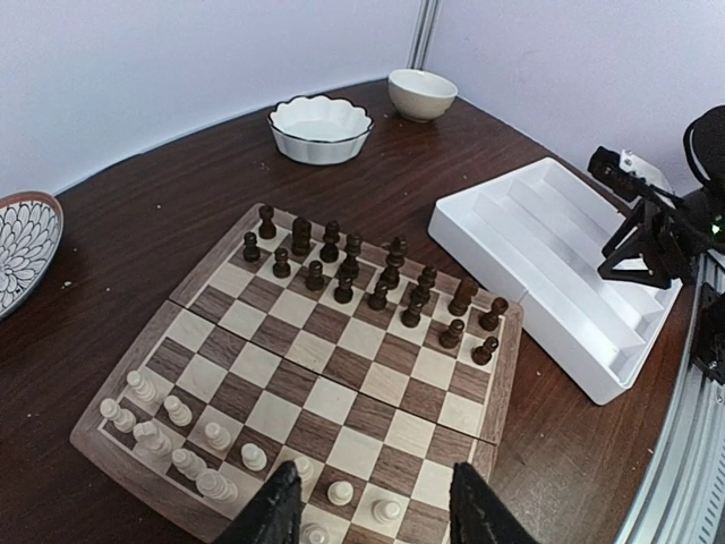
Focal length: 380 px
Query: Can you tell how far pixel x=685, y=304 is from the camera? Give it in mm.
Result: 431 millimeters
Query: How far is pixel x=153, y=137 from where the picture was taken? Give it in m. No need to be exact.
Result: 0.48 meters
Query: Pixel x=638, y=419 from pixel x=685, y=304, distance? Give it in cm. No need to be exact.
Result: 25 centimeters
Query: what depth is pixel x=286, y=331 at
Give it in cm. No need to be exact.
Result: 29 centimeters
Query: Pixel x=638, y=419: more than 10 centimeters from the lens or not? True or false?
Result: true
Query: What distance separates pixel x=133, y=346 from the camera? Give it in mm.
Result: 259 millimeters
